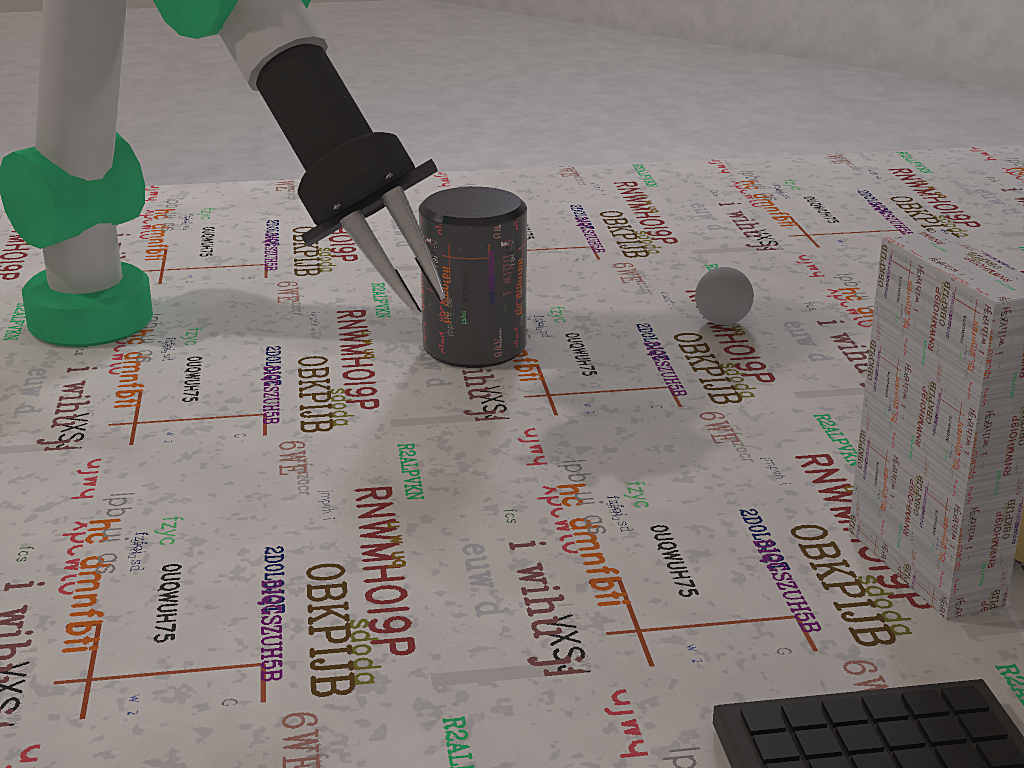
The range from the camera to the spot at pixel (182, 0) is 86.3 cm.
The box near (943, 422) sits 72.8 cm from the camera.
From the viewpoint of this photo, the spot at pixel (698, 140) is 368.4 cm away.
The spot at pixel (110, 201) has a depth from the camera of 103.6 cm.
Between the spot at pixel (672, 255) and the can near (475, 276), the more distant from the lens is the spot at pixel (672, 255).
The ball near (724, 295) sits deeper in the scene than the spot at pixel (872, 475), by 26.7 cm.
